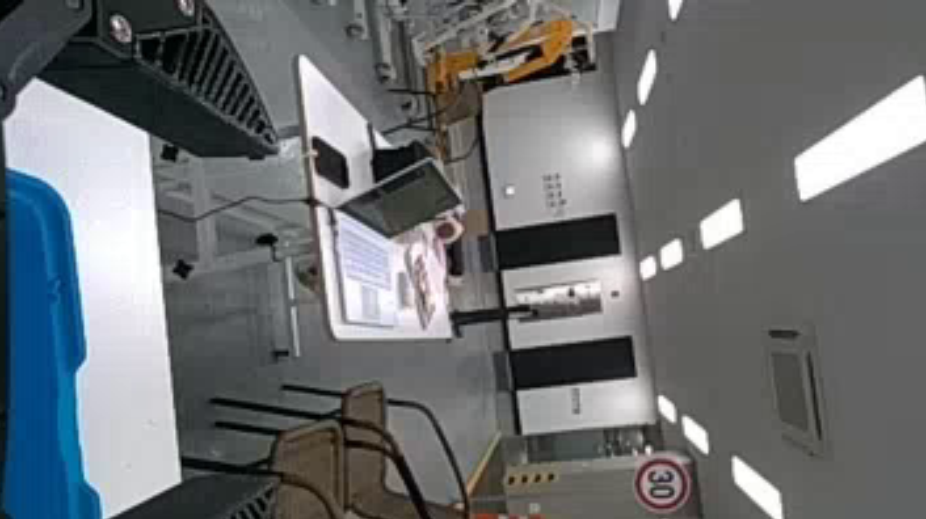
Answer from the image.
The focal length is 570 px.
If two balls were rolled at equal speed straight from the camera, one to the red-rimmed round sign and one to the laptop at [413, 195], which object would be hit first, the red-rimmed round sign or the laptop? the laptop
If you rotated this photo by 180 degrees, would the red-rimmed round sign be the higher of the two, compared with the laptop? yes
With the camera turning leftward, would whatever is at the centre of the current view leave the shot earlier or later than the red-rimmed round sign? later
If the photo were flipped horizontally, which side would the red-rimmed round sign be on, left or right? left
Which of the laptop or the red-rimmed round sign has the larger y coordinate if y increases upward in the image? the laptop
